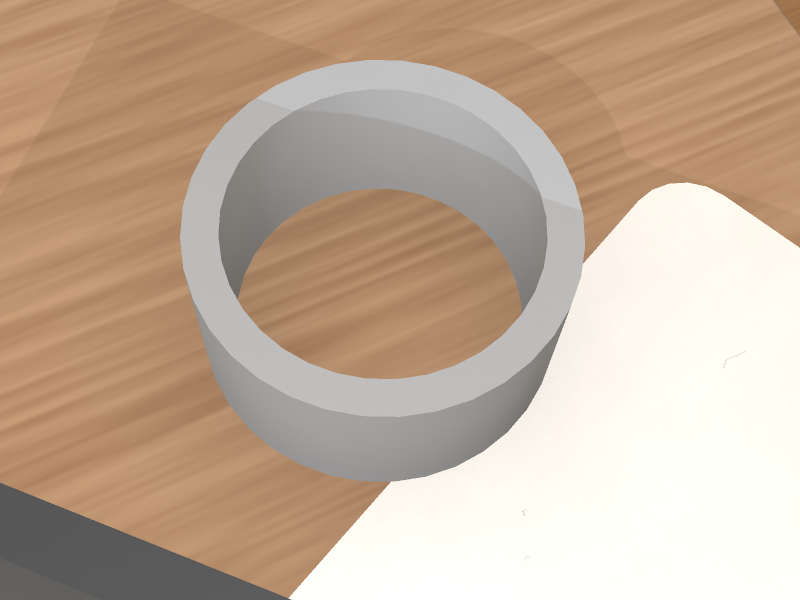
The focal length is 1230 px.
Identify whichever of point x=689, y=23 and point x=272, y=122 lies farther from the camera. point x=689, y=23
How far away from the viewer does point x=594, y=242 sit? 340 millimetres
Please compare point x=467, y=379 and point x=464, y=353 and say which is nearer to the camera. point x=467, y=379
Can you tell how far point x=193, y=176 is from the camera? 288 millimetres
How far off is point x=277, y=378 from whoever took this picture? 268 millimetres
